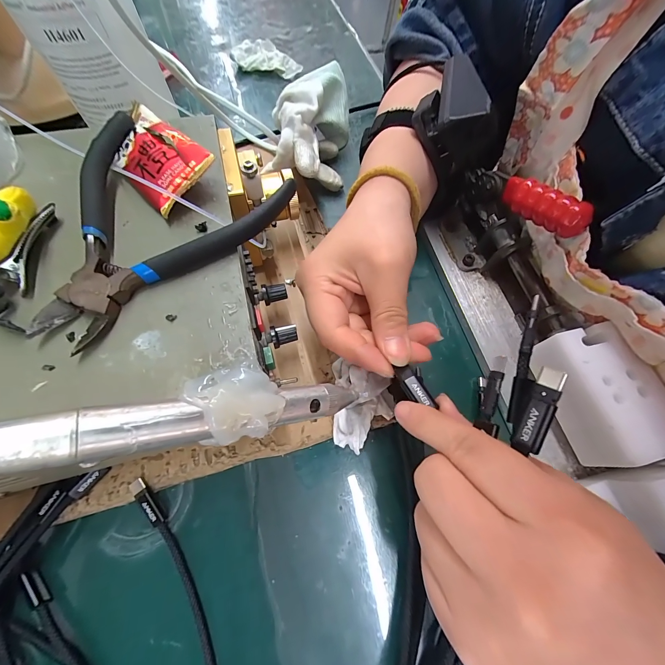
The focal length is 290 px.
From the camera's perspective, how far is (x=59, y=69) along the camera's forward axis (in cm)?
21.8

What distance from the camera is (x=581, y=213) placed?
160mm

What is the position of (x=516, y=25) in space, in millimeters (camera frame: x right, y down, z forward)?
(115, -191, 182)

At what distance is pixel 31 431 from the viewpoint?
2.86 inches

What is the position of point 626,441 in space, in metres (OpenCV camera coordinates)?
(0.148, 0.055, 0.147)

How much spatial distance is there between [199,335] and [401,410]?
3.81 inches

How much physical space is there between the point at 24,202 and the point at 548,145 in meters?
0.30

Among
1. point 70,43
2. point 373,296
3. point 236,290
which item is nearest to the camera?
point 236,290

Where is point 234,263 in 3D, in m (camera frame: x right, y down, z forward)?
(-0.047, -0.033, 0.139)

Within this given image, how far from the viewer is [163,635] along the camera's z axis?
0.15 meters

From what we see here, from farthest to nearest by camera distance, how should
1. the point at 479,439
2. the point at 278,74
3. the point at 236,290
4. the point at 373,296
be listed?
1. the point at 278,74
2. the point at 373,296
3. the point at 236,290
4. the point at 479,439

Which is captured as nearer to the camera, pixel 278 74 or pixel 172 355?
pixel 172 355

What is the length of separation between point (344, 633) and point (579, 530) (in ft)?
0.47

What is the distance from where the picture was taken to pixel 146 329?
122mm

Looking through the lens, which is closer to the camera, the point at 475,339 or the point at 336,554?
the point at 336,554

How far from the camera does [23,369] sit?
11.2 cm

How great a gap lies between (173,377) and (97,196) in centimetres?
10.0

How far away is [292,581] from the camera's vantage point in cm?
16.3

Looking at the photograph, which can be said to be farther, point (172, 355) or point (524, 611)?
point (172, 355)

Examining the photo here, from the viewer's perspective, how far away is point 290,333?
0.18 metres

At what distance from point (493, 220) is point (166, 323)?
231 millimetres

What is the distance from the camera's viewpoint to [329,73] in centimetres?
26.0

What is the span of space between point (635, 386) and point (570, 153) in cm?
14.6
